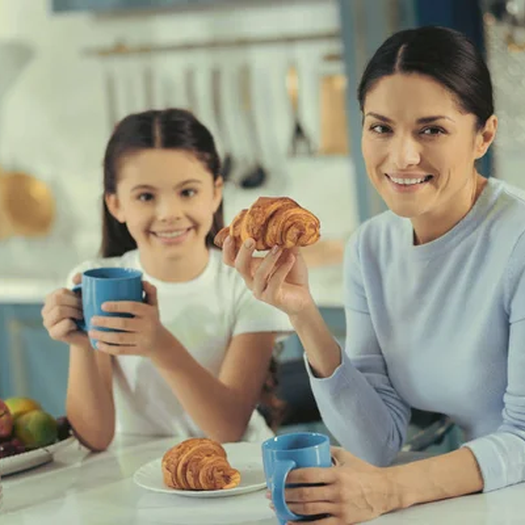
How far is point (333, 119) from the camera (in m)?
3.40
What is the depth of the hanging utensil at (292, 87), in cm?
349.9
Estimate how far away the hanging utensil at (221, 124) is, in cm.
358.6
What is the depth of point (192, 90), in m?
3.66
